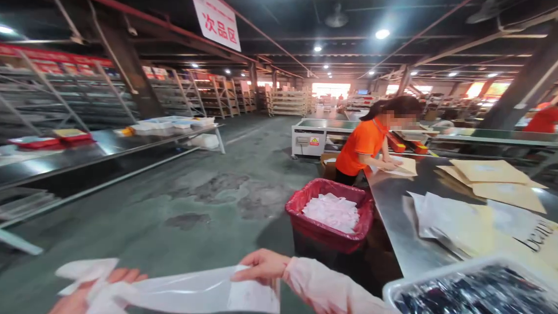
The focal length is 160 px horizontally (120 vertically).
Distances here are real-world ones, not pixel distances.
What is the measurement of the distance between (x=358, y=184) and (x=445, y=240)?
1174 millimetres

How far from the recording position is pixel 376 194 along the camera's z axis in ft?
2.865

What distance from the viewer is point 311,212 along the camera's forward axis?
1013 mm

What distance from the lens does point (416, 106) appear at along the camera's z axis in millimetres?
757

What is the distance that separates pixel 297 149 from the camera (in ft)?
8.927

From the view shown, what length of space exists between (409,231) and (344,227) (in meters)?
0.329

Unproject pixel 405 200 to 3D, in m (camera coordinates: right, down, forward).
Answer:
(0.730, 0.337, 0.788)

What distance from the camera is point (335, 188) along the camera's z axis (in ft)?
3.682

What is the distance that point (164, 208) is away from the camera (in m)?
1.880

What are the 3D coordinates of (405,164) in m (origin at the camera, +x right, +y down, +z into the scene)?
(1.006, 0.080, 1.091)

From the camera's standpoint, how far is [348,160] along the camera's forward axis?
1.132 m

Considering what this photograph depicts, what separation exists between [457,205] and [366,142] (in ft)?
2.025

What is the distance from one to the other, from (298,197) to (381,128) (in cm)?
80.1

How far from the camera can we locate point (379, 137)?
3.123 feet

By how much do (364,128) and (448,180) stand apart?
0.904m

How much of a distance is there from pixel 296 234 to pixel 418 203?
836 millimetres

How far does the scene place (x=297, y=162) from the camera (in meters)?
2.770

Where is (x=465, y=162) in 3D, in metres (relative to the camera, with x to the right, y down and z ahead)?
(1.384, 0.057, 0.944)
